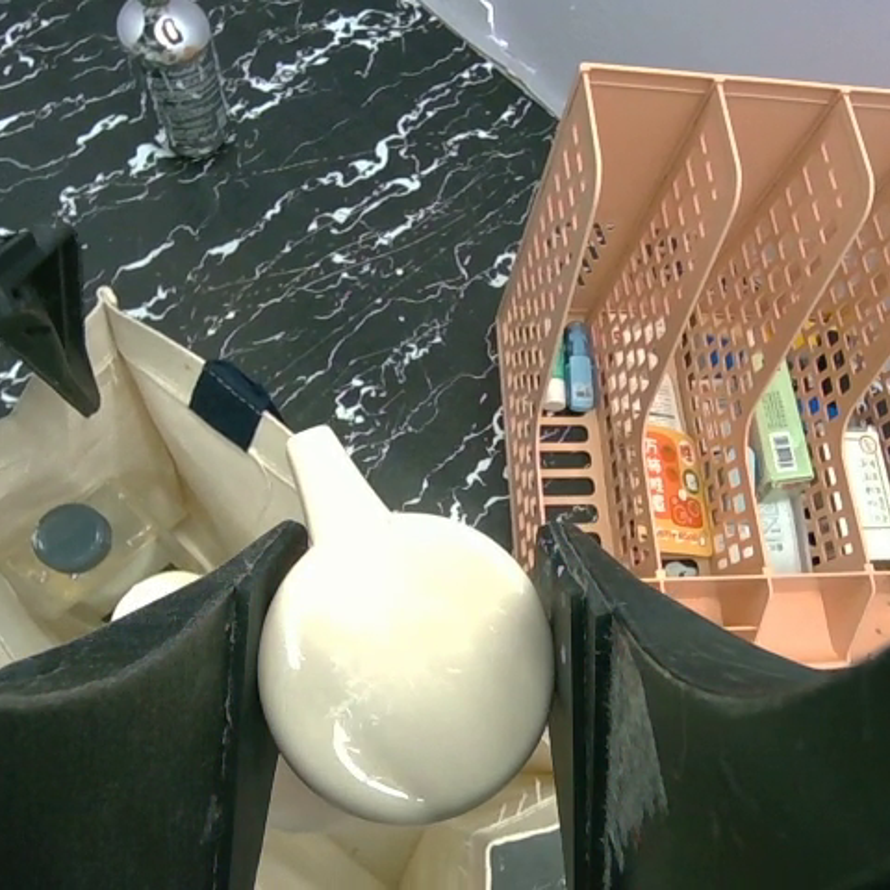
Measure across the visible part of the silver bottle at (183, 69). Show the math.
True size ≈ 6.3 cm
Endpoints: (148, 87), (216, 54)
Size in the image = √((216 − 148)² + (87 − 54)²) = 76 px
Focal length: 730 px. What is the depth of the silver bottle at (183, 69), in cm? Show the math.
Depth = focal length × true size / size in the image = 730 × 6.3 / 76 = 60.5 cm
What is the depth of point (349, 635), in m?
0.112
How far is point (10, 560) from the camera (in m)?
0.380
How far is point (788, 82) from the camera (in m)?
0.425
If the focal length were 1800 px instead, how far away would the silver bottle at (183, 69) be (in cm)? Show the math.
Depth = focal length × true size / size in the image = 1800 × 6.3 / 76 = 149.2 cm
